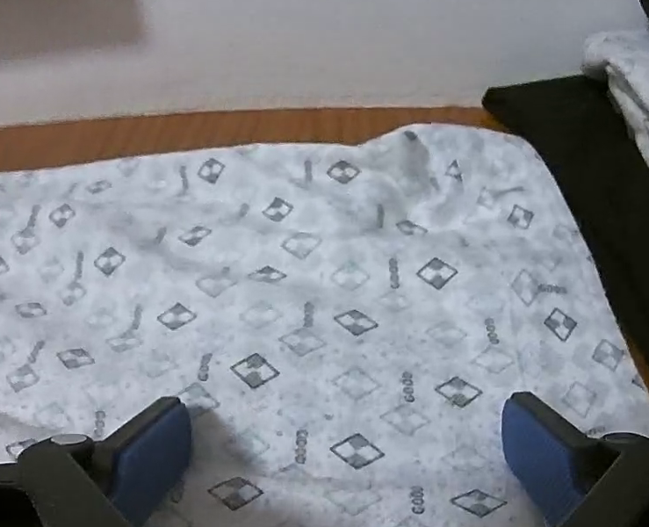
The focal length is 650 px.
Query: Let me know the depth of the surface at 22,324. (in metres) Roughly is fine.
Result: 0.19
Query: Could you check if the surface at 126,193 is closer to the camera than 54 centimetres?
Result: yep
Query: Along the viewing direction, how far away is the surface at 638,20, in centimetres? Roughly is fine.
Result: 30
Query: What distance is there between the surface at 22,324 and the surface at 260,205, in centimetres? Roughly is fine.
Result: 9
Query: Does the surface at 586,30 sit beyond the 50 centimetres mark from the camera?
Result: nope
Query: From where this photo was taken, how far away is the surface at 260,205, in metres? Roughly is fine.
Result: 0.23
